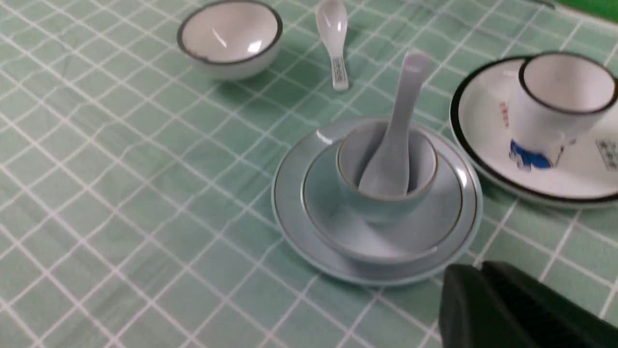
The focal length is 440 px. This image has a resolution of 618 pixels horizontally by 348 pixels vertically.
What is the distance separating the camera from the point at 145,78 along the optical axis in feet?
1.693

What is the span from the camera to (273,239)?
388 millimetres

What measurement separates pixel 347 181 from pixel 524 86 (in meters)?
0.176

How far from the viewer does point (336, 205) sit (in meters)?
0.381

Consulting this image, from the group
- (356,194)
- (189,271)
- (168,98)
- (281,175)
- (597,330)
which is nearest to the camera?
(597,330)

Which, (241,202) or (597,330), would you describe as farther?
(241,202)

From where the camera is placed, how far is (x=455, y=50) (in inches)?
20.24

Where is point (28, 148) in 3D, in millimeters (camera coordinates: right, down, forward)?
(-306, -35, 464)

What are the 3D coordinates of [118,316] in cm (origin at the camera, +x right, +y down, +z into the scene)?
(-16.2, 10.9, 35.7)

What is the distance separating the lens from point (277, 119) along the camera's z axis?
468mm

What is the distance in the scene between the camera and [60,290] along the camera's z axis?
37.3 centimetres

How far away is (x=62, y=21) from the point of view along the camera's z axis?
589mm

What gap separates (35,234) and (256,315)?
0.224 meters

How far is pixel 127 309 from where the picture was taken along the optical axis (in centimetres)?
36.1

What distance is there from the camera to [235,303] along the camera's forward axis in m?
0.358

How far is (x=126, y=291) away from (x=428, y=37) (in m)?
0.427

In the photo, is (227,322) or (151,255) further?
(151,255)

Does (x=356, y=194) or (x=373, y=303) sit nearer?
(x=356, y=194)

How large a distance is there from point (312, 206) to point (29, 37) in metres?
0.476

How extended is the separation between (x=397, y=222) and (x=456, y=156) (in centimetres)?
8.8

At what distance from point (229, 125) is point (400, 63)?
0.208 meters

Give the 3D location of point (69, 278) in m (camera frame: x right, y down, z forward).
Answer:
(-0.213, 0.083, 0.379)

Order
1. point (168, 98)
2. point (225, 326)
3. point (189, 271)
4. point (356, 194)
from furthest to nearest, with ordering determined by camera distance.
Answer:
point (168, 98) → point (189, 271) → point (225, 326) → point (356, 194)
